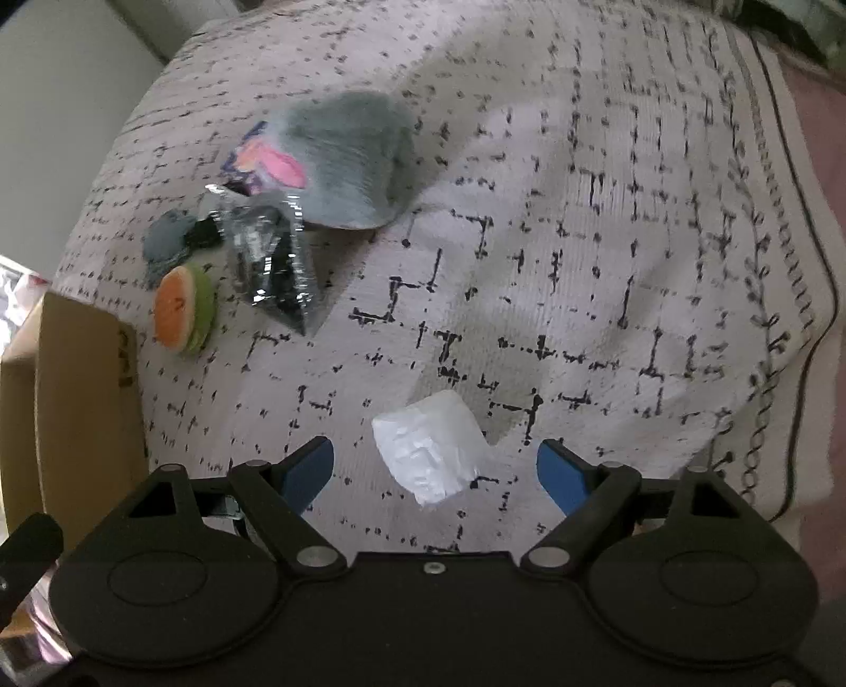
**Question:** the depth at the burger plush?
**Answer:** Roughly 0.211 metres.

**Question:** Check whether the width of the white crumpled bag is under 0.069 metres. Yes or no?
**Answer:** Yes

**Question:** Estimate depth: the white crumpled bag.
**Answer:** 0.156 metres from the camera.

